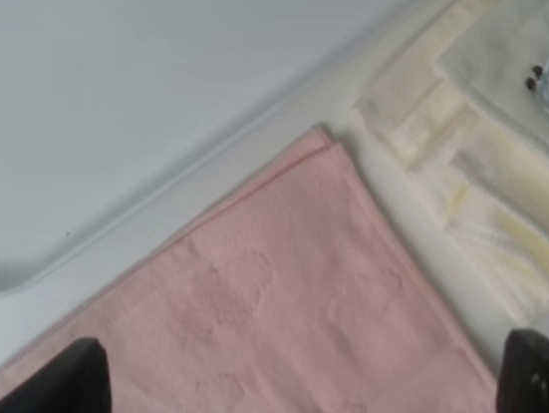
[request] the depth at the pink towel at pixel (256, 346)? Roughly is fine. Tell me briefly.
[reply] From the viewpoint of this photo, the pink towel at pixel (256, 346) is 28 centimetres away.
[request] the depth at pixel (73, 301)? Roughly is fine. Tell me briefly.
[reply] From the viewpoint of this photo, pixel (73, 301) is 27 centimetres away.
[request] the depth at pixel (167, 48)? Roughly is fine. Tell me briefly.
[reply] From the viewpoint of this photo, pixel (167, 48) is 25 centimetres away.
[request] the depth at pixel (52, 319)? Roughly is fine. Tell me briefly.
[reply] From the viewpoint of this photo, pixel (52, 319) is 27 centimetres away.
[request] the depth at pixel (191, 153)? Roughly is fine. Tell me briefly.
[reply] From the viewpoint of this photo, pixel (191, 153) is 26 centimetres away.
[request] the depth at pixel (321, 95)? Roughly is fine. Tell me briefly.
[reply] From the viewpoint of this photo, pixel (321, 95) is 26 centimetres away.
